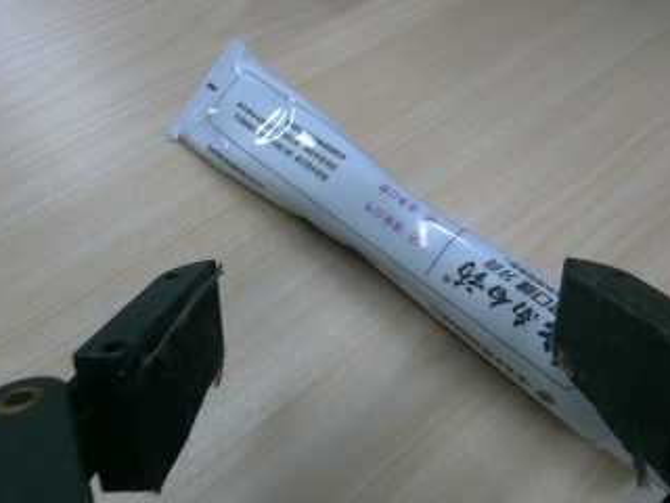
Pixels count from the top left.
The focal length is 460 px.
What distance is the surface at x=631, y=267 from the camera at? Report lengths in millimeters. 148 millimeters
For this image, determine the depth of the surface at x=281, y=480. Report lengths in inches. 4.7 inches
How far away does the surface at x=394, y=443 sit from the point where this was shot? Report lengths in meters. 0.123 meters
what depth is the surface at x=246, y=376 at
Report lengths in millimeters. 134 millimeters
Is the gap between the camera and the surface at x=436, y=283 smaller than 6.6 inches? yes
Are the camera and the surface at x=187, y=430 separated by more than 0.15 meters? no
